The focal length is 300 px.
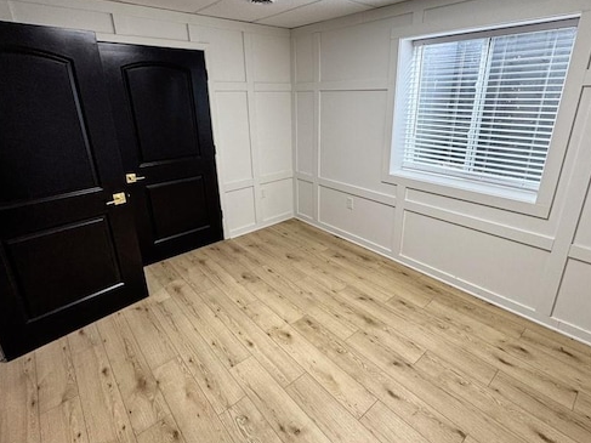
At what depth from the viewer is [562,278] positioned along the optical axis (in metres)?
2.02

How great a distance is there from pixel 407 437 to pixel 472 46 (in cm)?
259

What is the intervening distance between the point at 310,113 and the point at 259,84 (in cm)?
66

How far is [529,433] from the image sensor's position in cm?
156

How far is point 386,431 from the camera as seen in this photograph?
1610 mm

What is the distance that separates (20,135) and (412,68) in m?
2.86

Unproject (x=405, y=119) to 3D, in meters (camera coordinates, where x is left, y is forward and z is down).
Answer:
(-1.03, 2.71, -0.95)

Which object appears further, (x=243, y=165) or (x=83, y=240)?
(x=243, y=165)

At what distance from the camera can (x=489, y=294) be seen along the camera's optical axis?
2.44 metres

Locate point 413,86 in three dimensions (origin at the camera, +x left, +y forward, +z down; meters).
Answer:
(-1.05, 2.58, -1.21)

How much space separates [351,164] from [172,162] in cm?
181

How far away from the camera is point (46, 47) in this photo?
179cm

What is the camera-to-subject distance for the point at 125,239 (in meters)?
2.45

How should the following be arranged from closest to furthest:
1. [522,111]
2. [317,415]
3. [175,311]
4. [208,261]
[317,415], [522,111], [175,311], [208,261]

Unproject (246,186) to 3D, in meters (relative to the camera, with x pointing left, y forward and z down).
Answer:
(0.57, 3.64, -0.44)

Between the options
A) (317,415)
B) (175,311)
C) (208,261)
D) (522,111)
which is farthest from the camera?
(208,261)

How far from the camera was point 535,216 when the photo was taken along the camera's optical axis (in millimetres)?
2018

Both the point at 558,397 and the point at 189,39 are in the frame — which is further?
the point at 189,39

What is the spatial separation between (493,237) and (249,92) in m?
2.75

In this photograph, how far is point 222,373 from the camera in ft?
6.45

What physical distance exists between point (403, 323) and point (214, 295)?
1.55m

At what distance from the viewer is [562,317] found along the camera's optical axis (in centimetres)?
210

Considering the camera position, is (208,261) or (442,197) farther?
(208,261)
